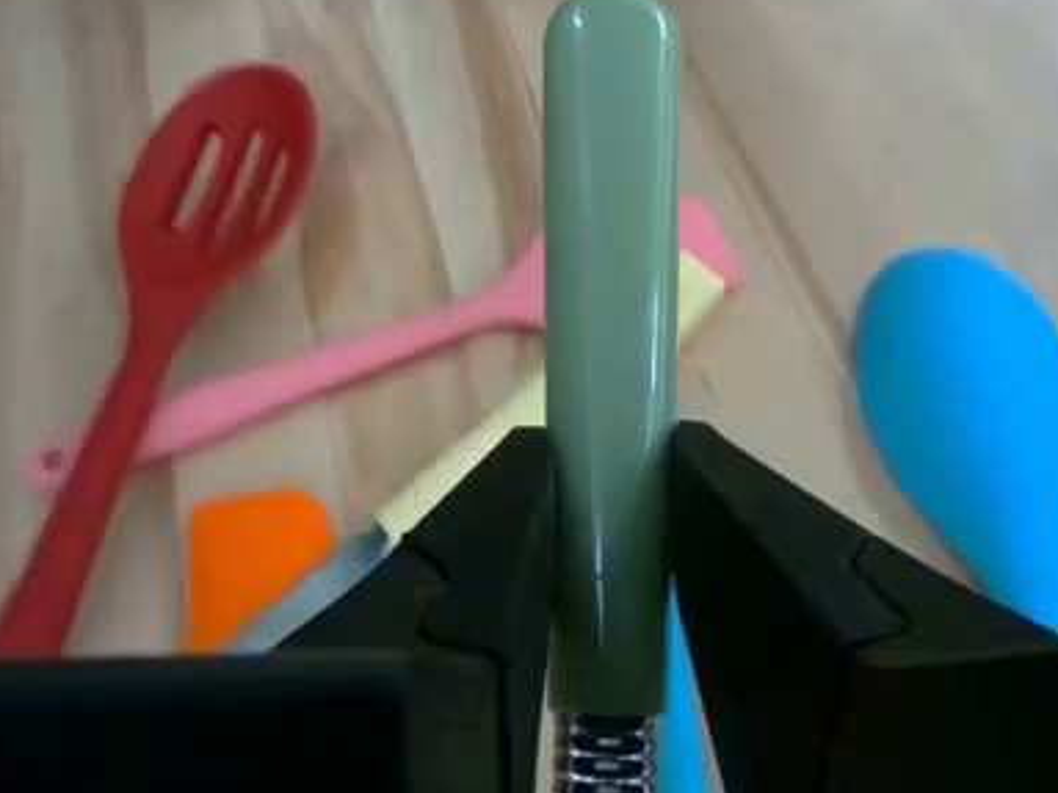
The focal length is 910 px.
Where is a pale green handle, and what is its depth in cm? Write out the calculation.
Position in the image: (606, 244)
Edge pixels: (548, 350), (675, 350)
Size in pixels = 675 - 548 = 127 px
Physical size ≈ 1.4 cm
Depth = focal length · physical size / size in pixels = 910 · 1.4 / 127 = 10.0 cm
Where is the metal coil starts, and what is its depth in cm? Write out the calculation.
Position in the image: (606, 763)
Edge pixels: (556, 762), (656, 762)
Size in pixels = 656 - 556 = 100 px
Physical size ≈ 1.1 cm
Depth = focal length · physical size / size in pixels = 910 · 1.1 / 100 = 10.0 cm
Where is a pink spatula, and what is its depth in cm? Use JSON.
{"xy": [349, 363], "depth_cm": 25.8}
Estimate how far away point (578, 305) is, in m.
0.10
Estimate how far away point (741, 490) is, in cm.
8.7
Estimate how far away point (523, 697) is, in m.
0.07
